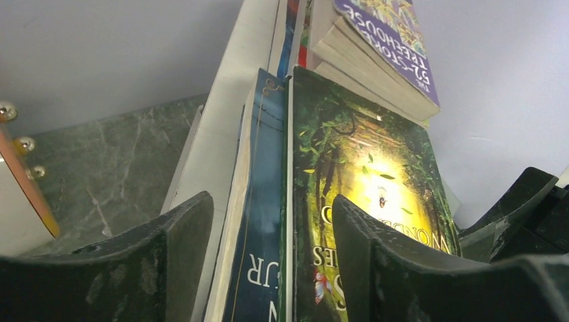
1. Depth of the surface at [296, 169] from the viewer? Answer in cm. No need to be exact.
Approximately 16 cm.
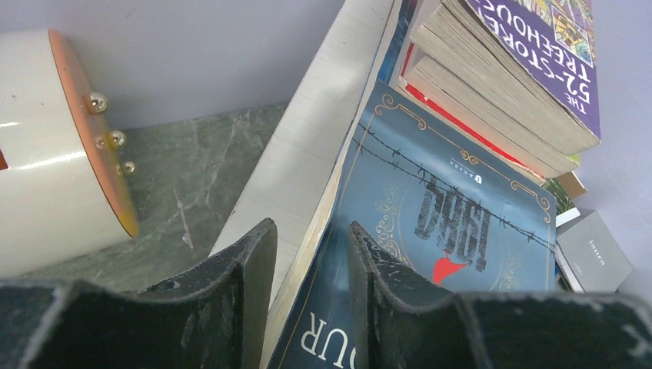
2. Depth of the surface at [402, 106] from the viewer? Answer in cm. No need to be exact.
Approximately 19 cm.
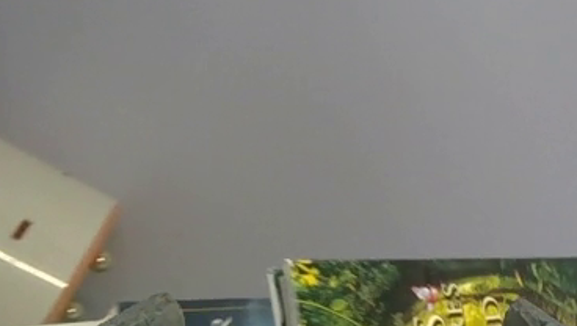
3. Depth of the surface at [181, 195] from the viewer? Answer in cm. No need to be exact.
Approximately 78 cm.
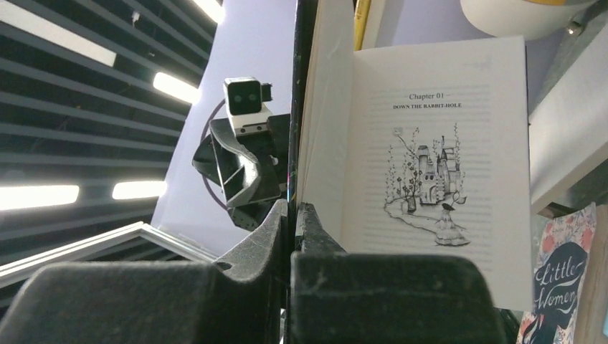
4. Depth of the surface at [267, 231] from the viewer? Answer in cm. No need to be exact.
Approximately 10 cm.
